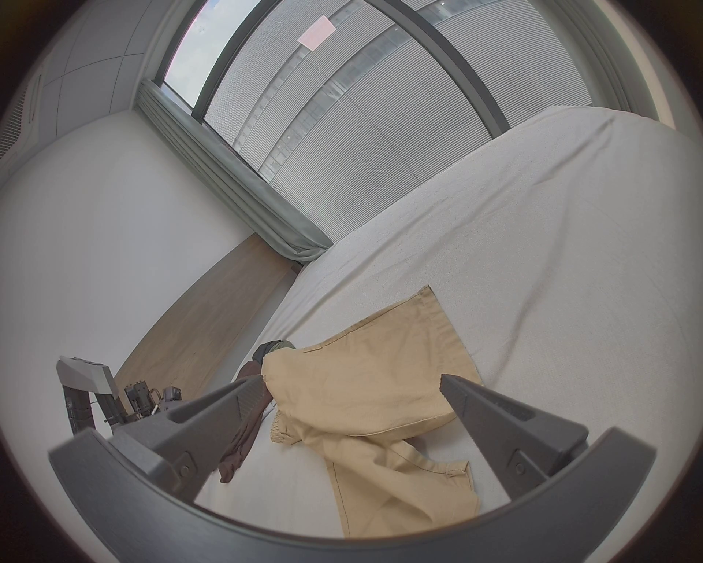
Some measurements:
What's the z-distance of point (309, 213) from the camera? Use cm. ~132.5 centimetres
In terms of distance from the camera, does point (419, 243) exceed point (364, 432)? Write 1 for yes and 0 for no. 1
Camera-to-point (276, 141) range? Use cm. ~103.7 centimetres
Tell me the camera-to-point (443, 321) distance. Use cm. ~26.3 centimetres
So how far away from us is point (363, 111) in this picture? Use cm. ~85.5 centimetres
